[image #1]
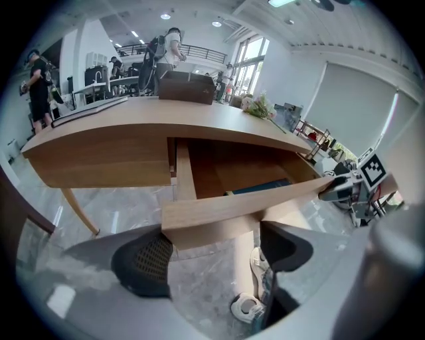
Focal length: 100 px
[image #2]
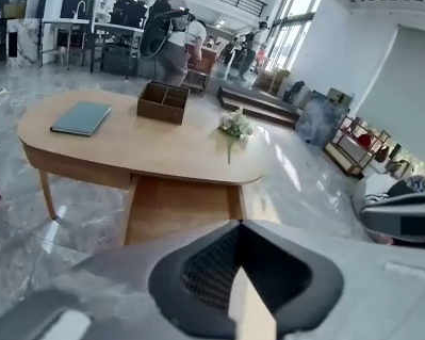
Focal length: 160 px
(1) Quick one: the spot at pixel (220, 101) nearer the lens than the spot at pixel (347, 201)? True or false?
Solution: False
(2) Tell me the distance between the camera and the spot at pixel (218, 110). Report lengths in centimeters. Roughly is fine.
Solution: 219 cm
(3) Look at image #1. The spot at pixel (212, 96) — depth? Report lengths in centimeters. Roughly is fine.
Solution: 31 cm
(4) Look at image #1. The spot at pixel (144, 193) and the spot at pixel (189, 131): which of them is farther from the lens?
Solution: The spot at pixel (144, 193)
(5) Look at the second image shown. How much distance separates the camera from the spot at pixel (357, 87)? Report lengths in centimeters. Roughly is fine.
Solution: 179 cm
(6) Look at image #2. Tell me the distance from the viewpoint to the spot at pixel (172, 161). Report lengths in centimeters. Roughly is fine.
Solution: 46 cm
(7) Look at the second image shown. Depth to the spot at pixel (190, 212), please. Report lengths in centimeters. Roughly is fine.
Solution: 49 cm
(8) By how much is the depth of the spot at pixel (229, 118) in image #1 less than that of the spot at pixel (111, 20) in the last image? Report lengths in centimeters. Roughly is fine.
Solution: 168 cm
